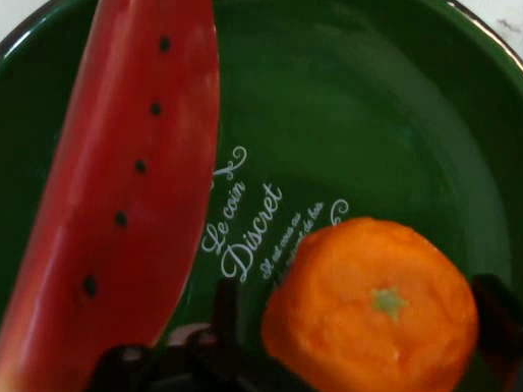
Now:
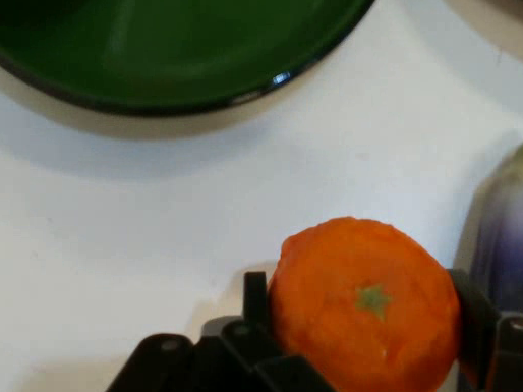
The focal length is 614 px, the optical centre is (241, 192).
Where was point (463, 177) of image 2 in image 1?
out of view
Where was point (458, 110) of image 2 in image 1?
out of view
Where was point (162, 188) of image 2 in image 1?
out of view
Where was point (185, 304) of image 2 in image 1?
out of view
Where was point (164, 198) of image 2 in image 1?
out of view
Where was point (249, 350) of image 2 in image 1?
on the gripper
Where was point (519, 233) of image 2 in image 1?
out of view
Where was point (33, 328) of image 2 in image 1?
out of view
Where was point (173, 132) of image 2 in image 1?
out of view
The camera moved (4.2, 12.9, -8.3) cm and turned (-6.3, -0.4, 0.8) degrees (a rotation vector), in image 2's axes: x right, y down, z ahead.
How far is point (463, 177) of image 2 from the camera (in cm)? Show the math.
In image 1: out of view, so can't triangulate
Depth ≈ 28.8 cm
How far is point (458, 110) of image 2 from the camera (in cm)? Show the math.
In image 1: out of view, so can't triangulate
Depth ≈ 29.5 cm
